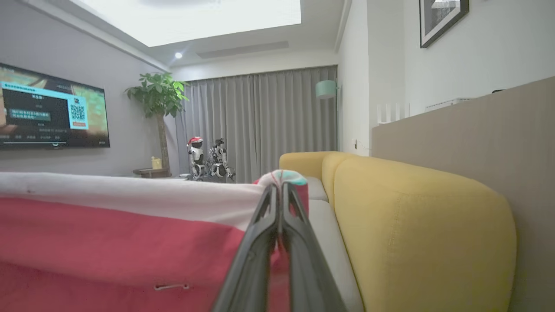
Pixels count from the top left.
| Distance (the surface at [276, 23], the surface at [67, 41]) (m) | 2.42 |
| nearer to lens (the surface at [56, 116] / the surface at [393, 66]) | surface at [393, 66] |
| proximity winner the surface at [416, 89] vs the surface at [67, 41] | surface at [416, 89] |
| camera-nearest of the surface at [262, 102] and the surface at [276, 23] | surface at [276, 23] |
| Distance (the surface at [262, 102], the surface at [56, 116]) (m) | 2.73 |
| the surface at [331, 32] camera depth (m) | 3.10 |
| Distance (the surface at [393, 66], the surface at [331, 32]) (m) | 1.89 |
